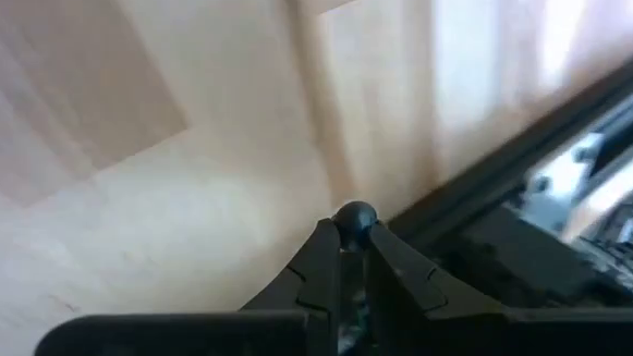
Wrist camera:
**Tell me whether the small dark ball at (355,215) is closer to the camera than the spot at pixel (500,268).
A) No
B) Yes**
B

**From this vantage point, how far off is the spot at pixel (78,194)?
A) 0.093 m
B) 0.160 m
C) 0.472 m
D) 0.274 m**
A

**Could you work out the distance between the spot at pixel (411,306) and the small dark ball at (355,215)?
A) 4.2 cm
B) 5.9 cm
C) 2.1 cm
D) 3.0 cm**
A

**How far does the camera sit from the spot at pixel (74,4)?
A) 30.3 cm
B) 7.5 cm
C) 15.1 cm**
B

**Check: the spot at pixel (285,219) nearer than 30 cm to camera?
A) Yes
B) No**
A

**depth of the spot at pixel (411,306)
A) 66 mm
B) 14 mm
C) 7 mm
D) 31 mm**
A

